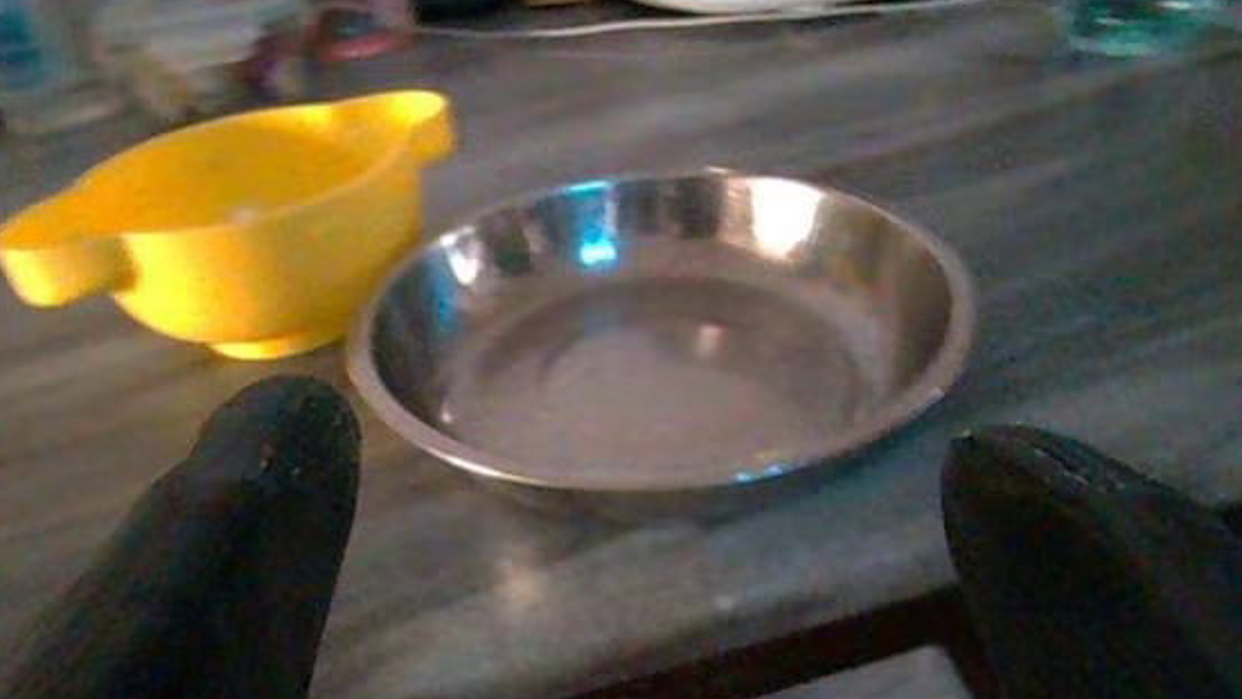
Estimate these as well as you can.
(1) Before the grasp: does the yellow bowl @ [240, 233] fit within a 9.1 centimetres grip aperture? Write 1 for yes and 0 for no.
Solution: 0
(2) Checking: how far is the yellow bowl @ [240, 233] from the steel bowl @ [686, 341]?
Solution: about 12.7 centimetres
(3) Camera distance of the steel bowl @ [686, 341]?
Solution: about 27.0 centimetres
